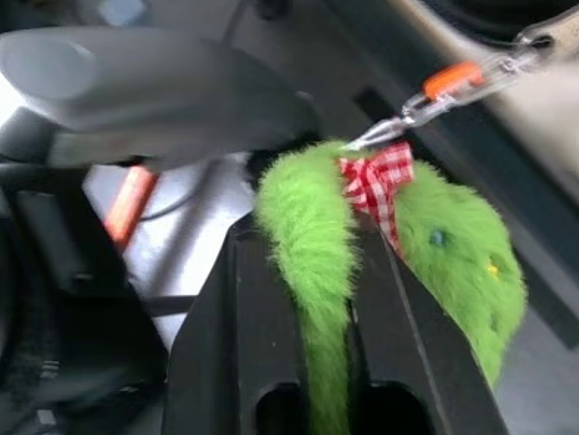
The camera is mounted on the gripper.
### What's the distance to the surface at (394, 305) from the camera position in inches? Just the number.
2.7

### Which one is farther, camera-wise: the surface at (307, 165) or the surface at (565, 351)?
surface at (565, 351)

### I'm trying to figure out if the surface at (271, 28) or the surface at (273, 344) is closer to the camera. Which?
surface at (273, 344)

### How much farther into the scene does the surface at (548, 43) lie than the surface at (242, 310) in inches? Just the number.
2.7

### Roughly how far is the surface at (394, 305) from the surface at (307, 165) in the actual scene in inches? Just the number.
1.3

